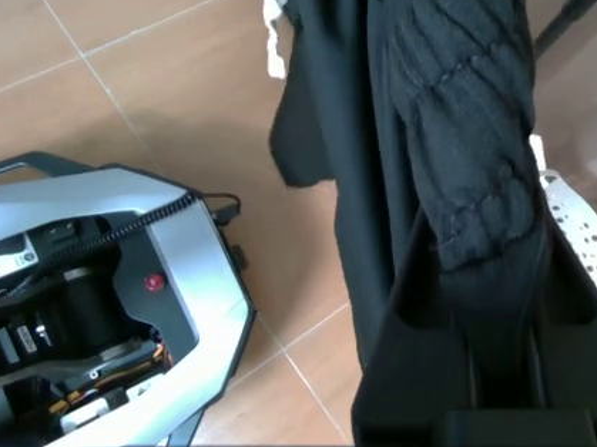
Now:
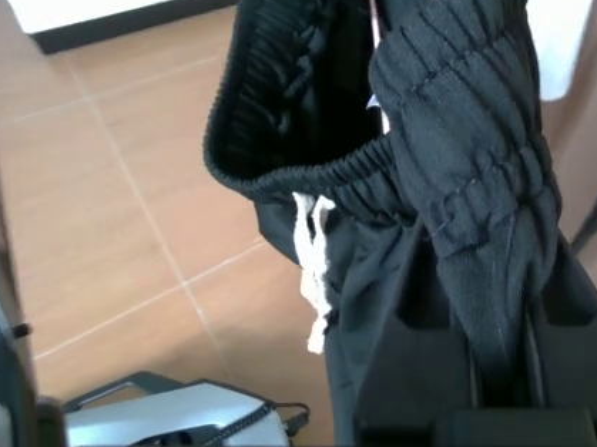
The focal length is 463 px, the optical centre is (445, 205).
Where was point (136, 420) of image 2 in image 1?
[37, 202]
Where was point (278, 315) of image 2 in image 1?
[202, 101]
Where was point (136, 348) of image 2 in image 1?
[33, 126]
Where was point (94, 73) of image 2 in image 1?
out of view
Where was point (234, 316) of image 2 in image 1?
[150, 98]
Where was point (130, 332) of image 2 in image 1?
[22, 108]
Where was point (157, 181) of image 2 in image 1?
out of view
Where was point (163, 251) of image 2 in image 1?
[46, 11]
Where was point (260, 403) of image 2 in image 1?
[182, 192]
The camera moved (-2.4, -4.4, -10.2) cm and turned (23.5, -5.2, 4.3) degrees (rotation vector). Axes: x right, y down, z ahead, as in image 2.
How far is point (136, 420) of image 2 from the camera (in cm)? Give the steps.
Match in image 1: (37, 202)
Lens distortion: too large to triangulate
Depth ≈ 86.6 cm
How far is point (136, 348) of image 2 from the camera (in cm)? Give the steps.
Match in image 1: (33, 126)
Lens distortion: too large to triangulate
Depth ≈ 111.9 cm
